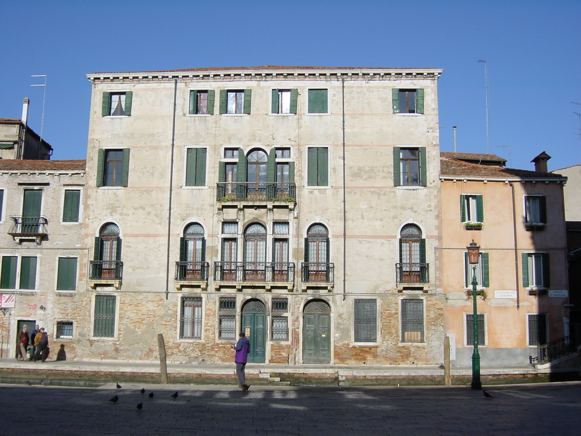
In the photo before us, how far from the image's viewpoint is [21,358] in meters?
26.6

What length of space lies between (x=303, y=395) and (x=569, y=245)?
2080 cm

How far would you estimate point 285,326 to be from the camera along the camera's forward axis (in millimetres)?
26344

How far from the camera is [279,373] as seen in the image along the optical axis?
22.5 meters

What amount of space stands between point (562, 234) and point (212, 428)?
21.3 m

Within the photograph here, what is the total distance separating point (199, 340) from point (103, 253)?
21.4 ft

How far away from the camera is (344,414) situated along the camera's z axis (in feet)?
47.8

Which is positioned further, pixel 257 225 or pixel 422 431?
pixel 257 225

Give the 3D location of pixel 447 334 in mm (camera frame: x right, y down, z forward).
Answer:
(7373, 5481, 26172)

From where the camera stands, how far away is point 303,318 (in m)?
26.3

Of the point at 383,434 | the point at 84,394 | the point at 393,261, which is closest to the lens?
the point at 383,434

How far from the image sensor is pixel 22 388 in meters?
19.1

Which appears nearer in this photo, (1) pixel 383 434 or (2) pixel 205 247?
(1) pixel 383 434

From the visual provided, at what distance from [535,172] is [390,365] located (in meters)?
12.0

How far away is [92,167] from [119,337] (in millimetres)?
8535

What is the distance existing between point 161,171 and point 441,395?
16.7 meters

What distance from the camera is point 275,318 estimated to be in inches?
1040

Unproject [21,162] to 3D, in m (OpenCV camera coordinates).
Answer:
(-14.05, -2.89, 29.00)

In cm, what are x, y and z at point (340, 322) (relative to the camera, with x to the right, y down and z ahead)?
(236, 491, 2614)

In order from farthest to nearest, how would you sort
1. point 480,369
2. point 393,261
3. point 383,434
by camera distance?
point 393,261
point 480,369
point 383,434

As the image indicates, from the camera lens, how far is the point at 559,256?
27.0 m

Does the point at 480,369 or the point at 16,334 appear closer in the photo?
the point at 480,369

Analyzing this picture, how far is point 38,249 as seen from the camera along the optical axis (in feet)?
91.4
